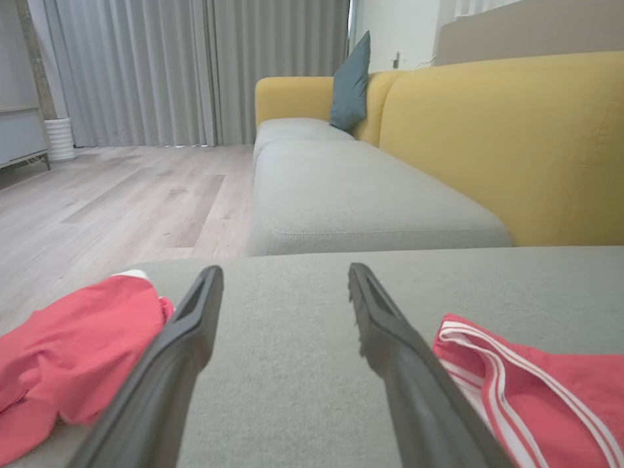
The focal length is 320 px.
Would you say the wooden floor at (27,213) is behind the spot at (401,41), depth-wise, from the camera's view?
no
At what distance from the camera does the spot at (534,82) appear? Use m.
0.735 metres
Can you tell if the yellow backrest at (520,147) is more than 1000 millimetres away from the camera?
no
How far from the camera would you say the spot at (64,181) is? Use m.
2.148 metres
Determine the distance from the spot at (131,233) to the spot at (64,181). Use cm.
126.6 centimetres
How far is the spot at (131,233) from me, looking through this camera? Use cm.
140.0 centimetres
